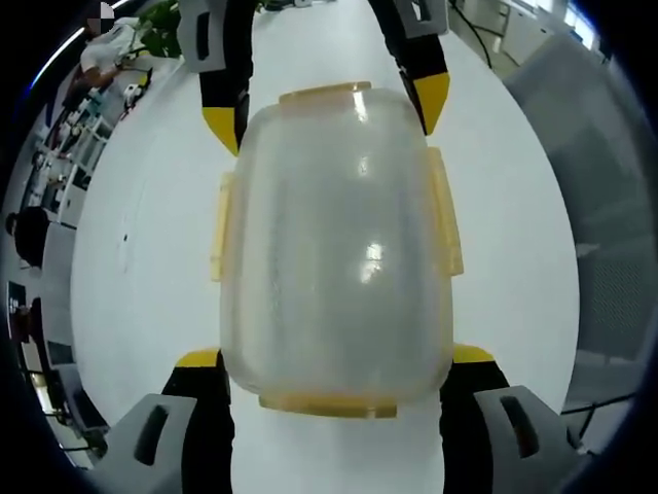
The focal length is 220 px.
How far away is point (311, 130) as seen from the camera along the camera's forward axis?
0.11 m

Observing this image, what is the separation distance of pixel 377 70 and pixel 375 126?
0.19 meters

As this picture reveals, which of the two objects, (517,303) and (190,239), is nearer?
(517,303)

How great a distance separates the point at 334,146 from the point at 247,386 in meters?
0.13

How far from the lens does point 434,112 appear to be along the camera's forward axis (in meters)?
0.10

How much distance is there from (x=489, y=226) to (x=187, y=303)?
0.28 m

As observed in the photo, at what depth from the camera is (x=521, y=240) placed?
0.14 meters

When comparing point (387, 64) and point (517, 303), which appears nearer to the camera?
point (517, 303)

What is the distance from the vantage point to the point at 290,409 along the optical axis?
0.08m

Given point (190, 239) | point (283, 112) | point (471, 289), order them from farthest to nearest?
point (190, 239) > point (471, 289) > point (283, 112)

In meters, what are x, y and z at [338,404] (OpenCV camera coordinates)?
(0.002, 0.066, 0.074)

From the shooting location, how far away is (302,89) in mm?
214

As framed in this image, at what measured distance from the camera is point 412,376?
74 mm

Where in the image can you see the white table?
[144, 257]

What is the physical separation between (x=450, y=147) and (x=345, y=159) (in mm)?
131

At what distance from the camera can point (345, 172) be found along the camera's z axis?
0.10 metres

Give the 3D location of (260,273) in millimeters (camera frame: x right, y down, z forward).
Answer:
(-34, 12, 97)

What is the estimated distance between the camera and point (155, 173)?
0.23m

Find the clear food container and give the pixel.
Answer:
(337, 242)
